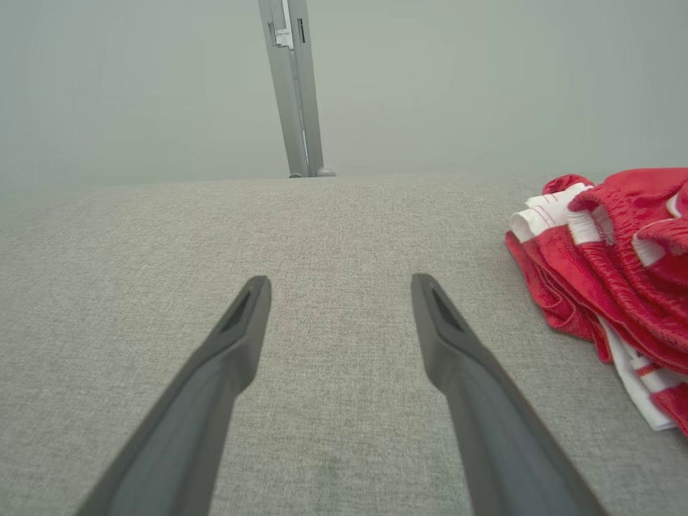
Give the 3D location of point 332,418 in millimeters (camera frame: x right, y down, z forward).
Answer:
(-5, 80, 174)

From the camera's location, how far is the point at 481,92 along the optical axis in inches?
24.01

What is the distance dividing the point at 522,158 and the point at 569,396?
597 millimetres

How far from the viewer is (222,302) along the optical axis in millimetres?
237

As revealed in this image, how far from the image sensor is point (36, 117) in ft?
2.29

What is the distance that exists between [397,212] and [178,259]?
19.0cm

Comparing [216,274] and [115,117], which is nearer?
[216,274]

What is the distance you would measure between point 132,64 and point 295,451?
2.404ft

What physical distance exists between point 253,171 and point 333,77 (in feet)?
0.81

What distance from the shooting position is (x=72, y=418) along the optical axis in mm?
178

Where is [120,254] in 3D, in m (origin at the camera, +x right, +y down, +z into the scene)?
(-0.191, -0.003, 0.292)

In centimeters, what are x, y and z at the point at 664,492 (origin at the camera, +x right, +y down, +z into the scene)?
(13.3, 9.7, 14.4)

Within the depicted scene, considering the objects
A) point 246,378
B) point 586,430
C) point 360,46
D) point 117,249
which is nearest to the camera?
point 246,378

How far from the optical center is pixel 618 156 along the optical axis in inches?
25.33

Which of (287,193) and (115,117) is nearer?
(287,193)

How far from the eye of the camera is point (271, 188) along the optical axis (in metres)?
0.39

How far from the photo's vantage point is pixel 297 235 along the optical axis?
0.30 m

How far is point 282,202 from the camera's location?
35.4cm

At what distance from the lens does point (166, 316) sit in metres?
0.23

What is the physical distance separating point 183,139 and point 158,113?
0.214 ft

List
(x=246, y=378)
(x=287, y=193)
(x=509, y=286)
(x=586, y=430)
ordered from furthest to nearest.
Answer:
(x=287, y=193), (x=509, y=286), (x=586, y=430), (x=246, y=378)

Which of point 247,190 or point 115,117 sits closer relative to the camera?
point 247,190

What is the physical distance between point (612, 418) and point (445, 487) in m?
0.09
